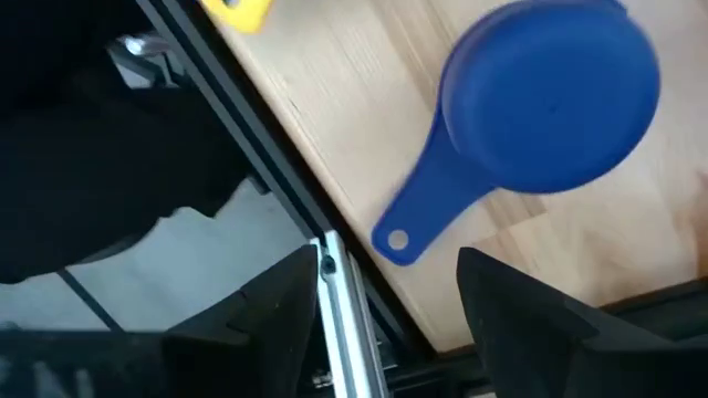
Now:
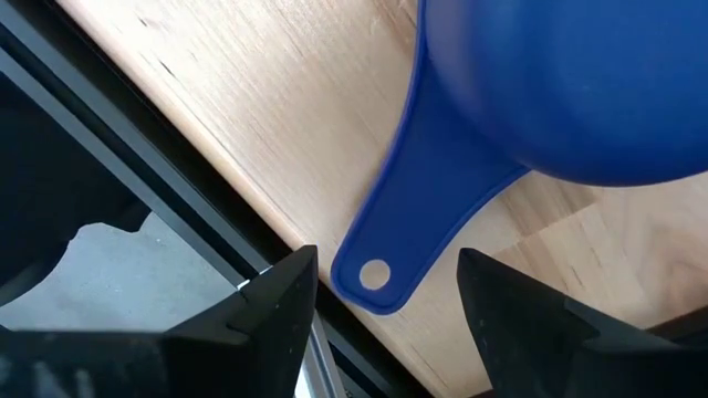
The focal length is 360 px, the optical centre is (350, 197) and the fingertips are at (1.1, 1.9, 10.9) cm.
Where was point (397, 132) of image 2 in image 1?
[420, 155]
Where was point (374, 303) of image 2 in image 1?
[395, 257]
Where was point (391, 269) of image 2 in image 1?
[409, 238]
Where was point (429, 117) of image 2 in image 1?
[440, 148]
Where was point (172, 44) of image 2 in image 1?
[298, 92]
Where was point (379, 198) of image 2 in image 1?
[406, 191]
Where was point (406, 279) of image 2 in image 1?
[418, 246]
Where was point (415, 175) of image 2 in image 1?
[429, 181]
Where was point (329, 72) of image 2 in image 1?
[384, 116]
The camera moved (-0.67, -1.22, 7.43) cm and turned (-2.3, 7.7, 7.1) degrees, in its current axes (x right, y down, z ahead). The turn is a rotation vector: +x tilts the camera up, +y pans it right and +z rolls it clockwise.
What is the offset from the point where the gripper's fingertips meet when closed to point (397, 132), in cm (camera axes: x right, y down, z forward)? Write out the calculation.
In image 1: (420, 155)
Lens distortion: small
With the camera's turn undone = (420, 155) rotated by (2.3, -7.7, -7.1) degrees = (365, 136)
Parallax in x = 365 - 397 = -32 px
Pixels from centre = 365 - 350 = 15 px
Depth = (focal length × move right - pixels from centre × move ahead) / parallax = (360 × (-0.67) - 15 × 7.43) / (-32) = (-241.2 - 111.45) / (-32) = -352.65 / (-32) = 11.0 cm
Right of the camera = (x - centre x) × depth / focal length = (397 - 350) × 11.0 / 360 = 1.4 cm
Down from the camera = (y - centre y) × depth / focal length = (132 - 197) × 11.0 / 360 = -2.0 cm
From the fingertips = (right, down, depth) - fingertips = (1.4, -2.0, 11.0) - (1.1, 1.9, 10.9) = (0.3, -3.9, 0.1) cm
Is that point where the fingertips would close? no
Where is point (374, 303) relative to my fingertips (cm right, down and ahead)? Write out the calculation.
In image 1: (395, 257)
Lens distortion: small
With the camera's turn undone = (395, 257) rotated by (2.3, -7.7, -7.1) degrees = (352, 239)
Parallax in y = 239 - 303 = -64 px
Pixels from centre = 239 - 197 = 42 px
Depth = (focal length × move down - pixels from centre × move ahead) / parallax = (360 × (-1.22) - 42 × 7.43) / (-64) = (-439.2 - 312.06) / (-64) = -751.26 / (-64) = 11.7 cm
Right of the camera = (x - centre x) × depth / focal length = (374 - 350) × 11.7 / 360 = 0.8 cm
Down from the camera = (y - centre y) × depth / focal length = (303 - 197) × 11.7 / 360 = 3.4 cm
From the fingertips = (right, down, depth) - fingertips = (0.8, 3.4, 11.7) - (1.1, 1.9, 10.9) = (-0.3, 1.5, 0.8) cm
Is that point where the fingertips would close? maybe
